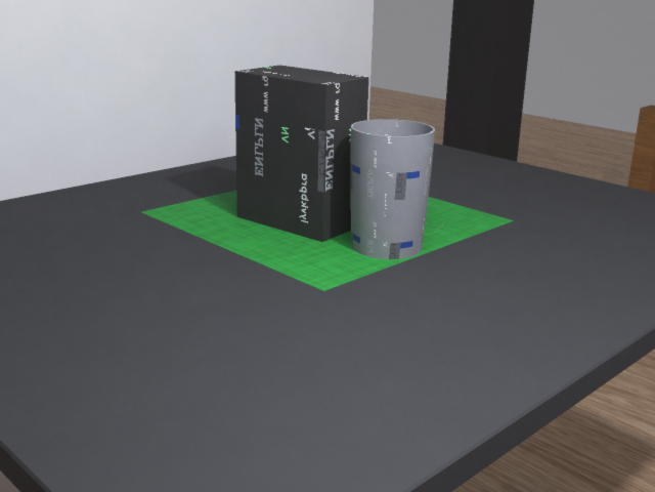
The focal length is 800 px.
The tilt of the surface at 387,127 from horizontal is 89 deg.
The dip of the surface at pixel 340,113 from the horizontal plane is 90 deg.
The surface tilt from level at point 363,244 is 86 deg.
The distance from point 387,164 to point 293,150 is 14.2 cm.
